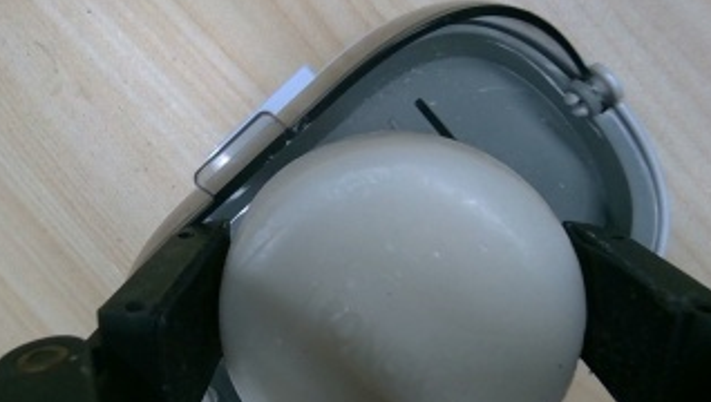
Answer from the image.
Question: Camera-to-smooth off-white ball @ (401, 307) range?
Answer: Around 72 millimeters

